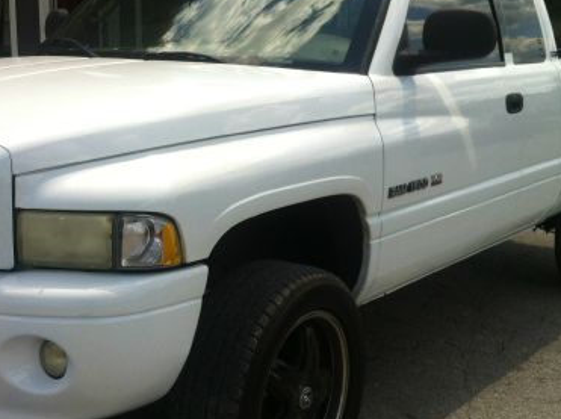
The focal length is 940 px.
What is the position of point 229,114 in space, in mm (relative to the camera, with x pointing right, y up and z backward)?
(-158, 292, -2877)

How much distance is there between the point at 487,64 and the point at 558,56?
1.27 metres

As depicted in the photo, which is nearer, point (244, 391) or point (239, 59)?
point (244, 391)

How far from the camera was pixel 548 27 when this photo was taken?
200 inches

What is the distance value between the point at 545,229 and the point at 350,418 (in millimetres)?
3117

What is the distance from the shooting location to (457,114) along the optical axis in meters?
3.87

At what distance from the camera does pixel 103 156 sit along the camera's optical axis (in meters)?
2.55

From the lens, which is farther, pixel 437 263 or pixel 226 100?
pixel 437 263

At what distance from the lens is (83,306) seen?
2.37 metres

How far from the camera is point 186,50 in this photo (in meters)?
3.68

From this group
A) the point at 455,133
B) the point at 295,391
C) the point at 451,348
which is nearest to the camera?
the point at 295,391

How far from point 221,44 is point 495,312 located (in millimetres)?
2584

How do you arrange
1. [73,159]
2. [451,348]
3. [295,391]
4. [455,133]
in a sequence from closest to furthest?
[73,159] < [295,391] < [455,133] < [451,348]

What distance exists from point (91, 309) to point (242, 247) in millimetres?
955

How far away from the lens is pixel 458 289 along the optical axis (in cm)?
585

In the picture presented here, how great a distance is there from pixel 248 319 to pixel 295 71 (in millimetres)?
1051

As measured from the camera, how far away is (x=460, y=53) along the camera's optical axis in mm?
3756

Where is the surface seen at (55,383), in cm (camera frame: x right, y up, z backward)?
(-59, -46, -244)

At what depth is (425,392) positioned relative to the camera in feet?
13.7

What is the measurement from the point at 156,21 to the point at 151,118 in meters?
1.37

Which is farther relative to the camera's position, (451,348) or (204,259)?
(451,348)

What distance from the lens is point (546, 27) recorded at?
200 inches

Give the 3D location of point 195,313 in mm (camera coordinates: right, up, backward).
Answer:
(-235, -289, -2600)
